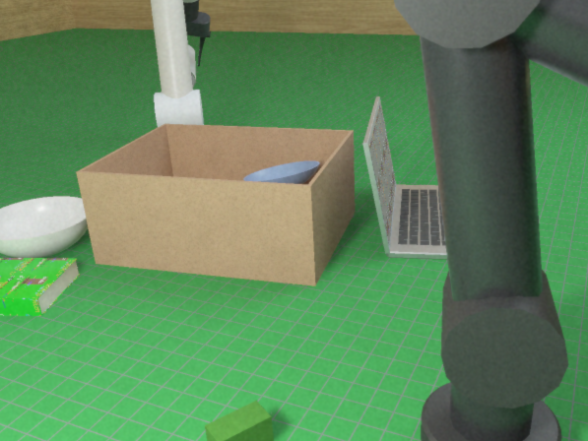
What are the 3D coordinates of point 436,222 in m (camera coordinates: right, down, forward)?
(0.268, 0.005, 1.132)

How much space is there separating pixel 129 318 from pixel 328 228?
34.6cm

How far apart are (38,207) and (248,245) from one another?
1.620 feet

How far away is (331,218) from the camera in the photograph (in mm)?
1040

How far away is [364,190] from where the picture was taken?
1335mm

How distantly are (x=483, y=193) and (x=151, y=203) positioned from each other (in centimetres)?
63.8

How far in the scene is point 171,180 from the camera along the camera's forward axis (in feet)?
3.18

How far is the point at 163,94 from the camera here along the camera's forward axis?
4.373 feet

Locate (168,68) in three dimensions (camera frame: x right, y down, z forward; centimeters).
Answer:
(-26.6, -32.4, 131.2)

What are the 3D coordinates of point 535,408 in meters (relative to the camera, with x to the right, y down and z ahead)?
(0.257, 0.200, 0.640)

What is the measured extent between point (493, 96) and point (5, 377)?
696 millimetres

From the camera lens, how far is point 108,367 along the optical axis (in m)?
0.81

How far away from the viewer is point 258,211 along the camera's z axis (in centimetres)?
94.5

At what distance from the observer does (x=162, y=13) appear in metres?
1.29

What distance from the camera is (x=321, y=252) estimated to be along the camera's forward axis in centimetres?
99.2

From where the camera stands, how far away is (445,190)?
51.7cm
